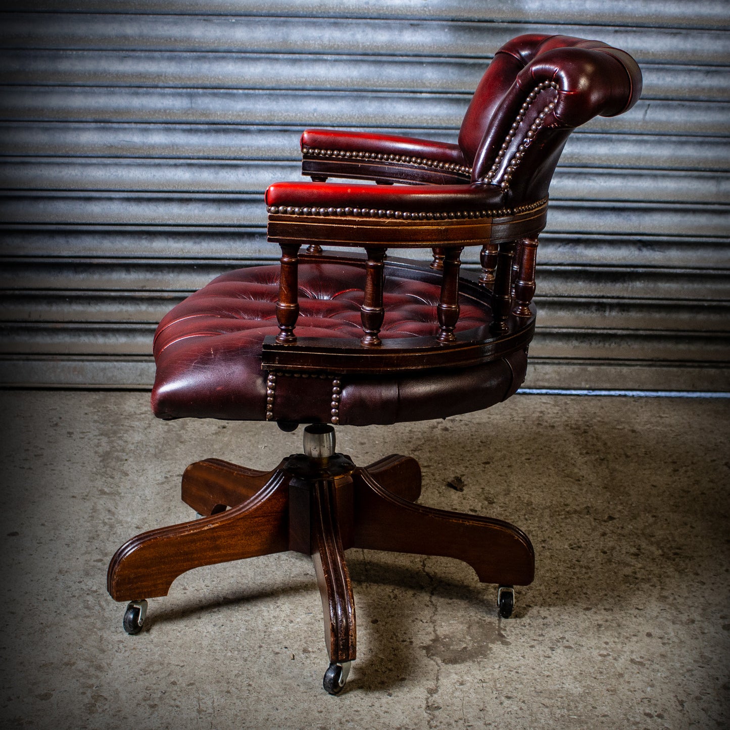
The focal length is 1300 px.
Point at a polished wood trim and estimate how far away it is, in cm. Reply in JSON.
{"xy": [403, 229], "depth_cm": 169.2}
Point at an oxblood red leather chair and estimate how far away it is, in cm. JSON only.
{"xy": [374, 336], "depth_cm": 175.0}
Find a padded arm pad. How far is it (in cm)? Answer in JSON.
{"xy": [382, 198], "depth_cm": 168.1}
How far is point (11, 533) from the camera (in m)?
2.250
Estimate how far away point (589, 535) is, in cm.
231.5
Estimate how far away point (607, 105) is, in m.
1.692
